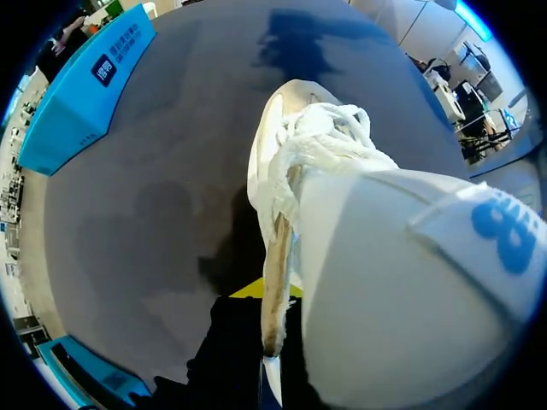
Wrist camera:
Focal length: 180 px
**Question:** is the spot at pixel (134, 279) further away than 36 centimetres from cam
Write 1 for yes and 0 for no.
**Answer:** 0

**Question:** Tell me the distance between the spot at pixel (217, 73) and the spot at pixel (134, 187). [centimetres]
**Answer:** About 18.8 centimetres apart.

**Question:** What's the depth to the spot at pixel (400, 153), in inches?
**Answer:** It's about 7.1 inches away.

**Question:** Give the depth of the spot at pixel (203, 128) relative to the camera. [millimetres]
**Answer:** Looks like 181 millimetres.

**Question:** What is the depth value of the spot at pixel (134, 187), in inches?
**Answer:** Estimated at 6.7 inches.

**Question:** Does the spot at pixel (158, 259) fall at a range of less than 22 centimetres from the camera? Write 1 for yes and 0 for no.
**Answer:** 1

